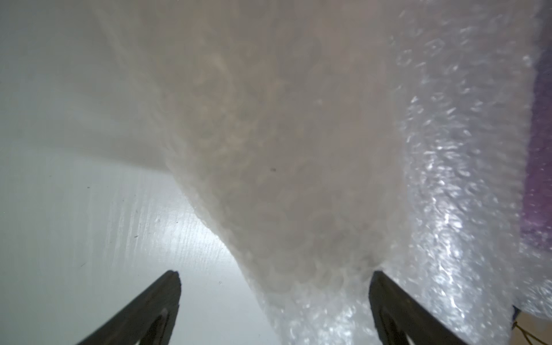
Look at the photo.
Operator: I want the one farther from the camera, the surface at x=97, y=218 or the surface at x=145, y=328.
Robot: The surface at x=97, y=218.
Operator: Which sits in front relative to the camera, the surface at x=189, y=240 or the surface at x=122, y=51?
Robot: The surface at x=122, y=51.
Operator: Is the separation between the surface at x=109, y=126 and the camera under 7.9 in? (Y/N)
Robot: Y.
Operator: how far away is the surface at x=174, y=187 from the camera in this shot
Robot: 5.3 in.
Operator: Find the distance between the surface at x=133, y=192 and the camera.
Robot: 5.0 in.
